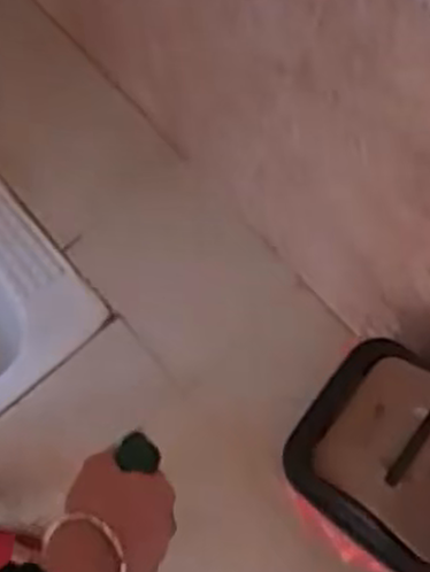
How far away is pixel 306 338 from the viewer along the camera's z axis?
132.0 centimetres

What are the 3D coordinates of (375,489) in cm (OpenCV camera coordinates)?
(18.0, 22.6, 99.4)

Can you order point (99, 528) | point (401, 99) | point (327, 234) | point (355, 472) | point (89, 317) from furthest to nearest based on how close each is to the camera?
point (89, 317) → point (327, 234) → point (355, 472) → point (401, 99) → point (99, 528)

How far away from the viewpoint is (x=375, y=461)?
1.010 meters

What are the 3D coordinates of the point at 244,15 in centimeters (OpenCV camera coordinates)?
(3.6, -32.2, 95.6)

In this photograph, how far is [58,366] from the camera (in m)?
1.305

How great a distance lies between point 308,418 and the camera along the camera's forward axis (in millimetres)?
1079

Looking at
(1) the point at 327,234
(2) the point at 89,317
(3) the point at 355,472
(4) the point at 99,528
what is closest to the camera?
(4) the point at 99,528

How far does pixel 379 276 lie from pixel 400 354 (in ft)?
0.373

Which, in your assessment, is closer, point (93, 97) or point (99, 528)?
point (99, 528)

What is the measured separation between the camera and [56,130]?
144.2cm

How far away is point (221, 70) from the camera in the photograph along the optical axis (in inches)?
42.80

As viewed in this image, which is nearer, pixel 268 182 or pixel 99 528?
pixel 99 528

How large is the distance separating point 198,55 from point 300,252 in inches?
13.82

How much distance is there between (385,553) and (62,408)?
52.7cm

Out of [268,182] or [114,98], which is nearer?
[268,182]

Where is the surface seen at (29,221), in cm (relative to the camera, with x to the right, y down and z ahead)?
(-31.4, -10.9, 138.3)

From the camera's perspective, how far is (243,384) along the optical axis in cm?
130.6

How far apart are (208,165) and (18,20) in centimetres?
44.5

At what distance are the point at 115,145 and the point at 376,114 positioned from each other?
25.84 inches

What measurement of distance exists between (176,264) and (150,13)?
444mm

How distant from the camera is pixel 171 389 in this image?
1.298m

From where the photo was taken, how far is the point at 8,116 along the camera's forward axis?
57.05 inches
